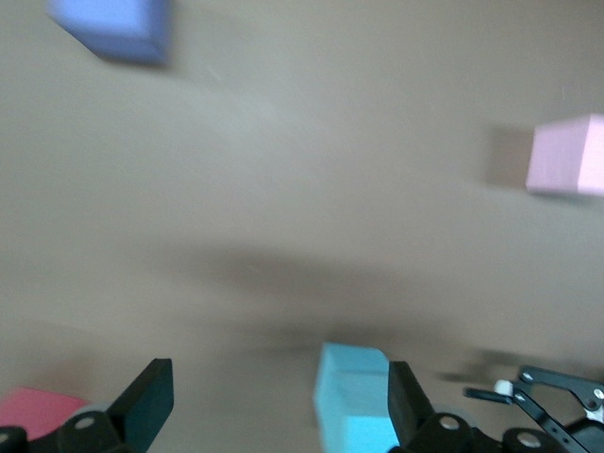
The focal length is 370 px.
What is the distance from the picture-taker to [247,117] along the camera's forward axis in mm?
330

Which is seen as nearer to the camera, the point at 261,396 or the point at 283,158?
the point at 283,158

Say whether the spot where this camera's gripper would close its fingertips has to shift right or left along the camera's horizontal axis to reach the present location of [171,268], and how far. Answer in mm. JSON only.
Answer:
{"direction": "left", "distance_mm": 114}

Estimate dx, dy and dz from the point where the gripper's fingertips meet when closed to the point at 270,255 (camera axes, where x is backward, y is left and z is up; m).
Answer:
(-0.185, 0.023, 0.039)

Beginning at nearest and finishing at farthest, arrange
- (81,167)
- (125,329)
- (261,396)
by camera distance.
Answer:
(81,167), (125,329), (261,396)

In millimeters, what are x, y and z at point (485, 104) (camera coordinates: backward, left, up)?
(-353, -175, 123)

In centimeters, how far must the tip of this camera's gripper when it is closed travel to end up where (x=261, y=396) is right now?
23.1

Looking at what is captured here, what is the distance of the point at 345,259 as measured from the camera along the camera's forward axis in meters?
0.358

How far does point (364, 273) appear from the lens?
0.362 meters

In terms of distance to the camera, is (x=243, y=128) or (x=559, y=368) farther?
(x=559, y=368)

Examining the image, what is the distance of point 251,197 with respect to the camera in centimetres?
34.0

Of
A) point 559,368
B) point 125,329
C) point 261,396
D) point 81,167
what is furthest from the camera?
point 559,368

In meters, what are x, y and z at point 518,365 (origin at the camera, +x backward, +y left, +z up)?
(-0.395, -0.233, -0.147)

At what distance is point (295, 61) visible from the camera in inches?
12.93

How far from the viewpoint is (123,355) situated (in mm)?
347

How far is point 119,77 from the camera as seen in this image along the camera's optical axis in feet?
1.029

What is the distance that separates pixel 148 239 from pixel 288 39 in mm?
221

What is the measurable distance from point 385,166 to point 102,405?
34.9 centimetres

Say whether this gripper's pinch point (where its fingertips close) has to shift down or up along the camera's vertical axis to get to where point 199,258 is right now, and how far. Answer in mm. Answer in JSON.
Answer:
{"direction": "up", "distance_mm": 37}

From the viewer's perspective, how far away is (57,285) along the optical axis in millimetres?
332

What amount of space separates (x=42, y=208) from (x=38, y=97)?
94mm

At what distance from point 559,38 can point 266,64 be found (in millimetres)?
285

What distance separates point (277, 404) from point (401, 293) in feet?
0.553

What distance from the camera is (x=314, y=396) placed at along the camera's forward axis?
37.4cm

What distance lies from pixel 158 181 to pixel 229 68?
0.393ft

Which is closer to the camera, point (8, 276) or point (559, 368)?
point (8, 276)

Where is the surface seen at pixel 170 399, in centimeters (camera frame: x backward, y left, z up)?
(-14.8, 5.5, -6.9)
